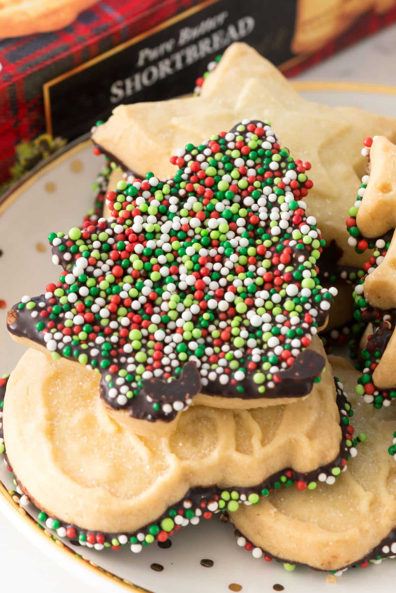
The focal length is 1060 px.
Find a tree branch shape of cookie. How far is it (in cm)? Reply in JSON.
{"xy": [193, 281], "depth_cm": 16.5}
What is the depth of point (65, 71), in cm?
21.2
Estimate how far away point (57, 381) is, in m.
0.171
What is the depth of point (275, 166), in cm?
17.5
